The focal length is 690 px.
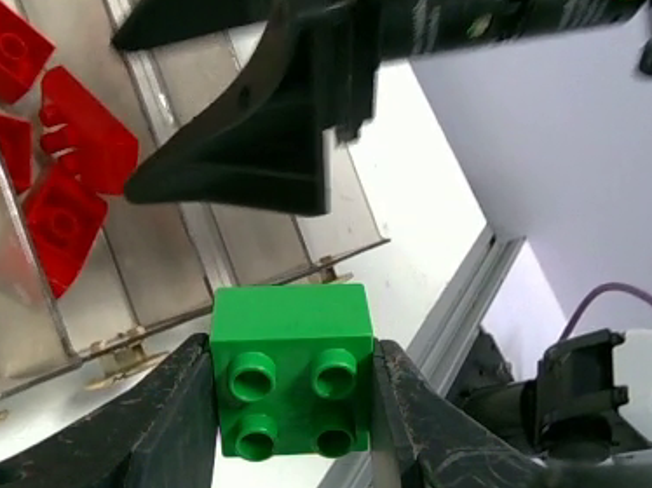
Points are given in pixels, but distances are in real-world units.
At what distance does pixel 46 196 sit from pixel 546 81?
544mm

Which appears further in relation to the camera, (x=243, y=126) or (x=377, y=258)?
(x=377, y=258)

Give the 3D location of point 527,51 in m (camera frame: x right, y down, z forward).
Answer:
(0.201, -0.192, 0.694)

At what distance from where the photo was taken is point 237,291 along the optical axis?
0.475 feet

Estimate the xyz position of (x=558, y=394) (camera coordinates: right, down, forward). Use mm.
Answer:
(168, 109, 489)

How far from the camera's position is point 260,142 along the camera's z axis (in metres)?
0.241

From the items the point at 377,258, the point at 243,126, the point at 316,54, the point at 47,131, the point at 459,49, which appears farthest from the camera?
the point at 377,258

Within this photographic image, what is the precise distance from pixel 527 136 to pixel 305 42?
0.583 meters

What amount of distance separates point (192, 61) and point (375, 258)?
0.220 m

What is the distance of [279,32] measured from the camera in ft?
0.661

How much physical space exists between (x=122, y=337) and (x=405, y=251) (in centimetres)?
31.9

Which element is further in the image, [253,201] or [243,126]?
[253,201]

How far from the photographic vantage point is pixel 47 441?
8.7cm

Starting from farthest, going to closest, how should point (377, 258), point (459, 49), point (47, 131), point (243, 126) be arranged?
point (377, 258), point (47, 131), point (459, 49), point (243, 126)

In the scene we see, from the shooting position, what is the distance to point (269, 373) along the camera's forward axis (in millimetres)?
129

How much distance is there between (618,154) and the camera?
0.706 m

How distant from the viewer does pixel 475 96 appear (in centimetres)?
73.8

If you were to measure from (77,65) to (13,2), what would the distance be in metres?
0.056

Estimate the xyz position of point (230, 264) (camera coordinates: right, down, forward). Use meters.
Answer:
(-0.058, 0.012, 0.418)

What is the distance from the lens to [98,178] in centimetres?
32.5

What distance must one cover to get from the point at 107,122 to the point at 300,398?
225mm

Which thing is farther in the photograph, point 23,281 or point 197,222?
point 197,222

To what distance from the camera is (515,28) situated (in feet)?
0.832
